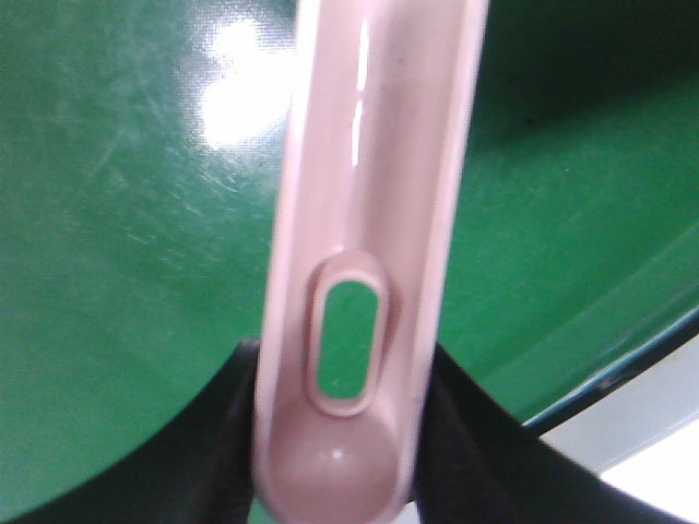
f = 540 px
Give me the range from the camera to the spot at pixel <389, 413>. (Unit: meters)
0.085 meters
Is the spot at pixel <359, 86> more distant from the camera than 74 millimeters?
Yes
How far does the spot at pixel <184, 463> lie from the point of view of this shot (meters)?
0.072 meters
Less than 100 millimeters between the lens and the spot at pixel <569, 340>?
No
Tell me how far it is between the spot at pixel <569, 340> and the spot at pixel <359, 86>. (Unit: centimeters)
16.8 centimeters
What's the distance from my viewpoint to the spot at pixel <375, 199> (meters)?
0.117 meters
